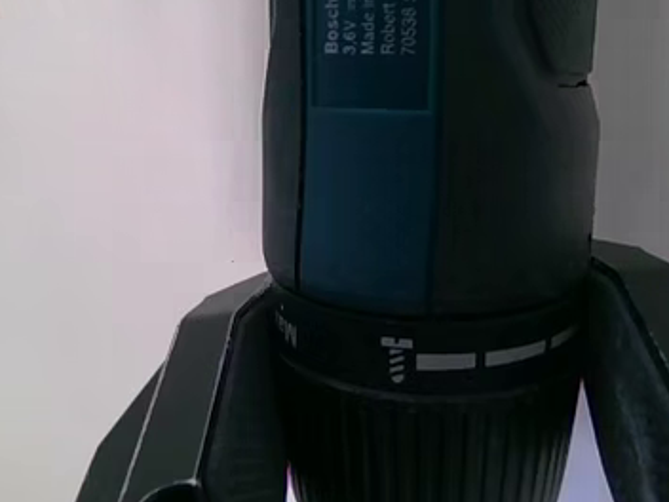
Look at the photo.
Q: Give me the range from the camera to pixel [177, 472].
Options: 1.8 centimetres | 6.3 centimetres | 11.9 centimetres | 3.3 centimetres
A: 6.3 centimetres
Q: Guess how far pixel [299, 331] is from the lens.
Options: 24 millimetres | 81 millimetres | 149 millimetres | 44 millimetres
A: 81 millimetres
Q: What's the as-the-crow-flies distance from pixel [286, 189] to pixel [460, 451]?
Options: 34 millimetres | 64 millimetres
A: 34 millimetres
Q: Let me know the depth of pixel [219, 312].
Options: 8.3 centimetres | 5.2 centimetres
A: 8.3 centimetres
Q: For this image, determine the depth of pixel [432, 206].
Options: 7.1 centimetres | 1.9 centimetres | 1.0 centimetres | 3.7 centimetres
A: 7.1 centimetres
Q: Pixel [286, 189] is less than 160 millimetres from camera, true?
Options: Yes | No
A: Yes
